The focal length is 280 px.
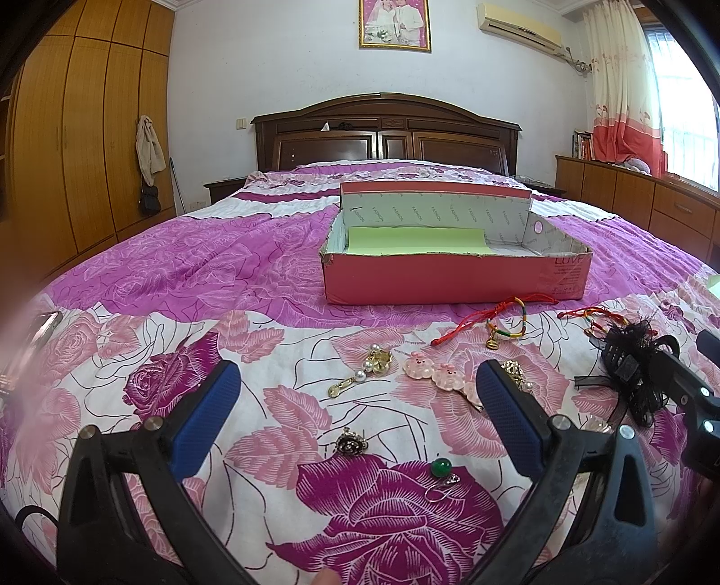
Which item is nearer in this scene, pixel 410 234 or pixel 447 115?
pixel 410 234

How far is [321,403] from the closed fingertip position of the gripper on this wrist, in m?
0.037

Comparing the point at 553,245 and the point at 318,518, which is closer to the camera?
the point at 318,518

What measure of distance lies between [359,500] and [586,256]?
0.906 ft

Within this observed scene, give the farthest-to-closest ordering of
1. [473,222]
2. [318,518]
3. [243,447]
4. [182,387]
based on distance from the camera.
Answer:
1. [473,222]
2. [182,387]
3. [243,447]
4. [318,518]

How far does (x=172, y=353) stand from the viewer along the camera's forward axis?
173 millimetres

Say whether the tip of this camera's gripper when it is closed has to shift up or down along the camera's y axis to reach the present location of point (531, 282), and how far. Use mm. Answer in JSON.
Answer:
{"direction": "up", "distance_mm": 39}

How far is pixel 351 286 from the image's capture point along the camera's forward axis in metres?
0.228

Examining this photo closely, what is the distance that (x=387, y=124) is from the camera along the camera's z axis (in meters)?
1.741

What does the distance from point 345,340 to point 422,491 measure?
116 mm

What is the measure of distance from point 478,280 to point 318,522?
204 mm

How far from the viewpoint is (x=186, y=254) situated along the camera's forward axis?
353mm

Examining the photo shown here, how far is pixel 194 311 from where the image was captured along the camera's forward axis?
226 mm

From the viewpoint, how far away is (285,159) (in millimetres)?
1771

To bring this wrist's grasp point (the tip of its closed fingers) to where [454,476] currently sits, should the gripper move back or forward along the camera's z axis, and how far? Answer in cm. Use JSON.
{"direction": "back", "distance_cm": 3.2}

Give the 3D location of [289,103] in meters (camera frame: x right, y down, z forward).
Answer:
(-0.498, -1.374, 1.693)

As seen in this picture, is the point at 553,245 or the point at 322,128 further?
the point at 322,128

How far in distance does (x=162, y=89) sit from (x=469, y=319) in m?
2.744

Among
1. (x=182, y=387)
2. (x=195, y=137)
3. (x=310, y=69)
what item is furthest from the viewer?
(x=195, y=137)

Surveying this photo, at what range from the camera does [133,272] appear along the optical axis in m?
0.296

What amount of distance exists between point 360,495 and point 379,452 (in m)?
0.025

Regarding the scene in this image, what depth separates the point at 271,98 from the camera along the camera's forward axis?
5.469 ft

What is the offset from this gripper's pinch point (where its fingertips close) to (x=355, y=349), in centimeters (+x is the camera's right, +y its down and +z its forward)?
(0.0, 0.7, 5.4)

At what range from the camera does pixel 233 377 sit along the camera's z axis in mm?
99

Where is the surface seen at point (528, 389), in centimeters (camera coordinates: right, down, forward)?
(11.0, 6.5, 14.3)

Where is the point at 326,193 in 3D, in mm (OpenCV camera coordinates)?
(-102, -323, 910)

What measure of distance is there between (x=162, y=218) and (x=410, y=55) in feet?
7.701
